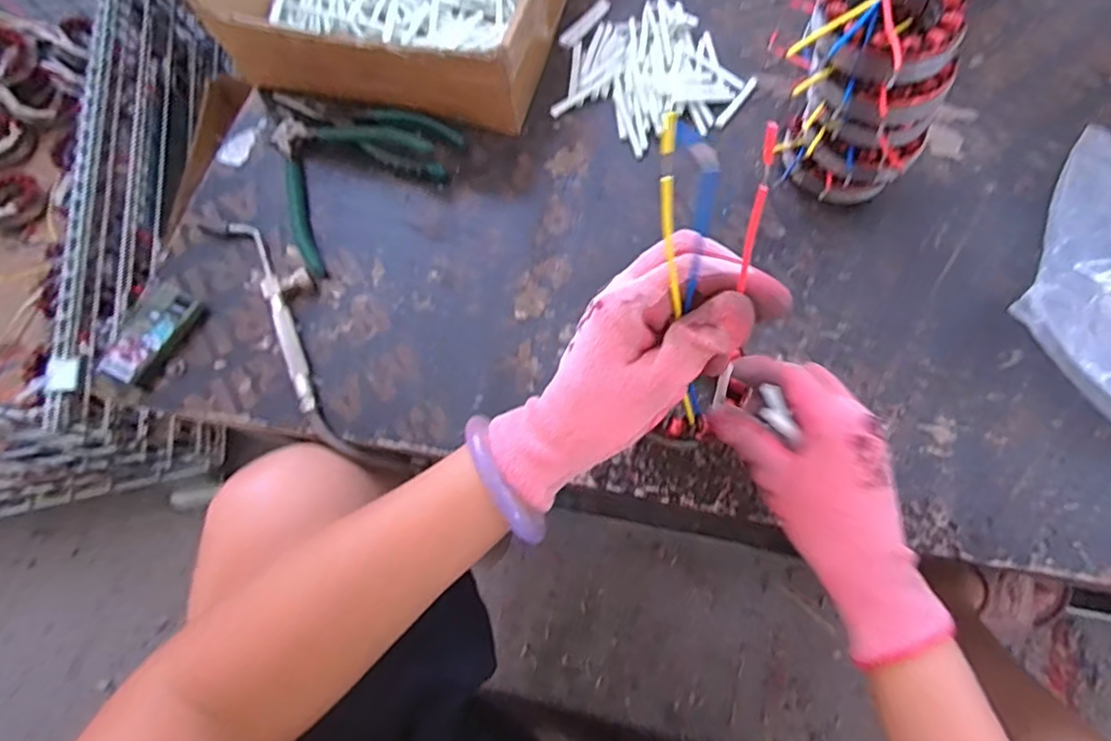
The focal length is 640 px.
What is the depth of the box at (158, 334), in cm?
44.4
